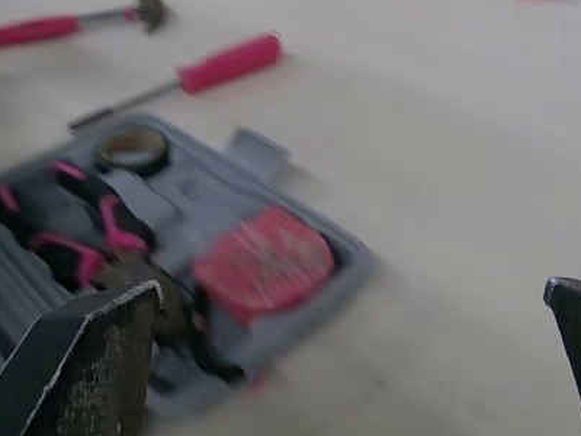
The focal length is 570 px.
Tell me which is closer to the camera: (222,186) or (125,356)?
(125,356)

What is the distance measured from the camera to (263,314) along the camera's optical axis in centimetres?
24.5

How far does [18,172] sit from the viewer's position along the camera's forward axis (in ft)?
1.10

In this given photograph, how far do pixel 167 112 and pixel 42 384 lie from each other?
38.1 centimetres

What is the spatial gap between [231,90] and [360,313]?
0.807 ft

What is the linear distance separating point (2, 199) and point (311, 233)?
0.563 feet

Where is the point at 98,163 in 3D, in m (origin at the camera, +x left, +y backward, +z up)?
(0.115, -0.343, 0.032)

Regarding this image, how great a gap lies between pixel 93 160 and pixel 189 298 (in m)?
0.14

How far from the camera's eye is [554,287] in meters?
0.10

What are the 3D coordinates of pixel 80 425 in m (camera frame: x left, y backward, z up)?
(0.025, -0.067, -0.025)

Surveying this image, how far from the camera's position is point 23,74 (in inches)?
19.17

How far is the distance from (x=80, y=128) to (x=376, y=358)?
0.914 ft

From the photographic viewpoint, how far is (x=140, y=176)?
340 millimetres

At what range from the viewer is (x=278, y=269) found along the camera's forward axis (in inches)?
10.23

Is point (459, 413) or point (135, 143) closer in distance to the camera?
point (459, 413)

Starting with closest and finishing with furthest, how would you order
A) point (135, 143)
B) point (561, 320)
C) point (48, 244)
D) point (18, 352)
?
point (18, 352), point (561, 320), point (48, 244), point (135, 143)

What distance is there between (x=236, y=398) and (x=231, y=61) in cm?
29.0

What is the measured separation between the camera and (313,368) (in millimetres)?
237

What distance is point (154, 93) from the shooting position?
443 millimetres

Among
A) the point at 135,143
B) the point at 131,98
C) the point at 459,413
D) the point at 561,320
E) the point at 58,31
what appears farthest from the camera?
the point at 58,31

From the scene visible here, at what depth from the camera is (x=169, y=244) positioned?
0.968 feet

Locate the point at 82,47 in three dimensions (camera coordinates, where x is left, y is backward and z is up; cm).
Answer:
(18.8, -52.7, 15.3)
